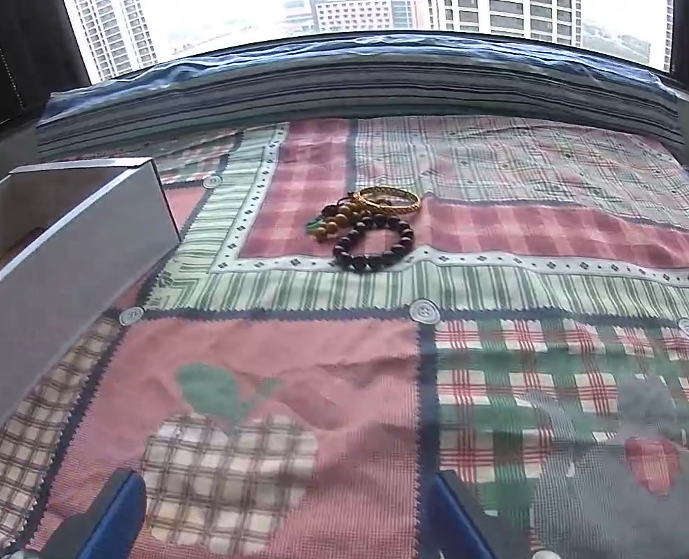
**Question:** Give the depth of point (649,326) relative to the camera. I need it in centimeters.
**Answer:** 29.0

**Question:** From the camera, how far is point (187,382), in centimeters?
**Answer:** 28.0

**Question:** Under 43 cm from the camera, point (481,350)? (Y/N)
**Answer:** Y

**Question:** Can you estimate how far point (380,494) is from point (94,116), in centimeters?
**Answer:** 78.9

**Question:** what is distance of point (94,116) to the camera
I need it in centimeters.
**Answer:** 66.3

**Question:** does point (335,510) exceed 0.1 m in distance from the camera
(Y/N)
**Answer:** Y

